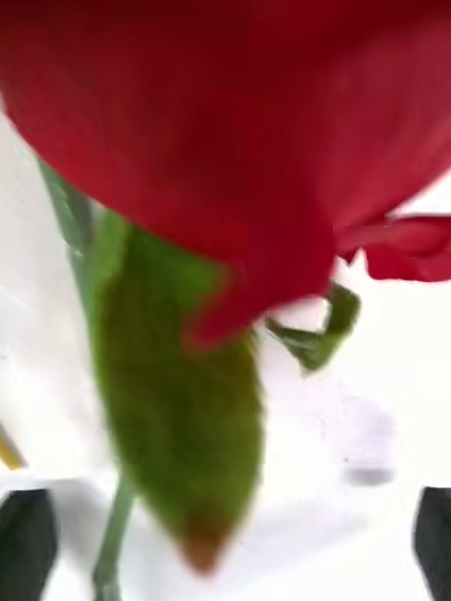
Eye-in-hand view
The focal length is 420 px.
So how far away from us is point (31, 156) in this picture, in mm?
82 mm, roughly.
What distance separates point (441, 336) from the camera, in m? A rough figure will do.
It's roughly 0.10 m from the lens.
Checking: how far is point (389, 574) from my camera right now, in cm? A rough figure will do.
Depth: 12 cm.
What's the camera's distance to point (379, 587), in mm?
It's 123 mm away.
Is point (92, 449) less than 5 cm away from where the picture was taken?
no
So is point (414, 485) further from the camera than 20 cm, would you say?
no
